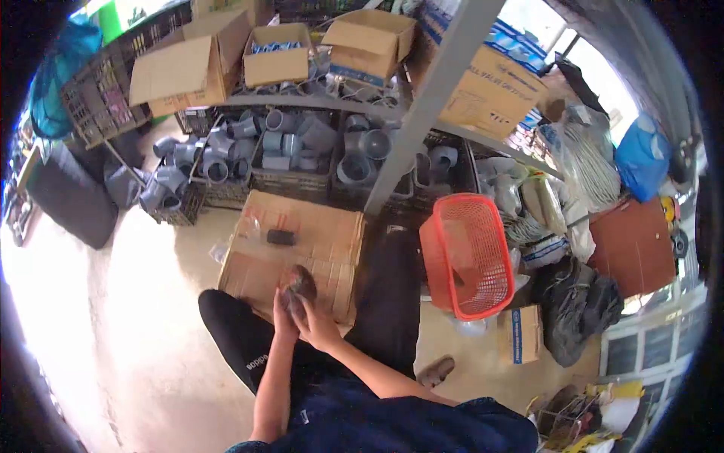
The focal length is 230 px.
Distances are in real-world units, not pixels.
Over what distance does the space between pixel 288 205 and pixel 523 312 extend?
1.30m

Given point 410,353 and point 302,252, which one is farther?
point 410,353

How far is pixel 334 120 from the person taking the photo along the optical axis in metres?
0.96

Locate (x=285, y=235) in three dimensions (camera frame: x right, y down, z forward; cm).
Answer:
(-27.4, 2.9, 84.8)

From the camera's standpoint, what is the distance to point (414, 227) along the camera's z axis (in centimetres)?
108.8

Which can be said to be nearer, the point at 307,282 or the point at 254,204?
the point at 307,282

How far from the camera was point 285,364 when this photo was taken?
1.476 ft

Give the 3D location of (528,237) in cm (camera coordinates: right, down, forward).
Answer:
(103.0, 6.1, 114.1)

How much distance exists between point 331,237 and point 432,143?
2.593 ft

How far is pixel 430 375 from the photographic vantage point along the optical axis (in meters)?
0.96

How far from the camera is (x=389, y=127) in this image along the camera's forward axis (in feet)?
3.10

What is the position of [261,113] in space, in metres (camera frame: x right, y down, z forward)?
(-0.462, -0.543, 0.946)

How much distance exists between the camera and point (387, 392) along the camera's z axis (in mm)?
415

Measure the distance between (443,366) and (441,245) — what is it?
668mm

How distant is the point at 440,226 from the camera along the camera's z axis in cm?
78.3

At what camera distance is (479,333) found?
41.03 inches

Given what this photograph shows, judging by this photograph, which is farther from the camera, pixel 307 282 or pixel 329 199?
pixel 329 199

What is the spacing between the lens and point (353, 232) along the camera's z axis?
887 mm

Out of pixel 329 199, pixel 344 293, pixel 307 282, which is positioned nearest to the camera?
pixel 307 282

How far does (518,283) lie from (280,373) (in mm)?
1157

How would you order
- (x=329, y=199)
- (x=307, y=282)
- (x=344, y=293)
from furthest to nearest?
(x=329, y=199) → (x=344, y=293) → (x=307, y=282)

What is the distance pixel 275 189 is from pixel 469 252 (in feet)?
2.83

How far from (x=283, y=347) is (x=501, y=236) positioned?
85.0cm
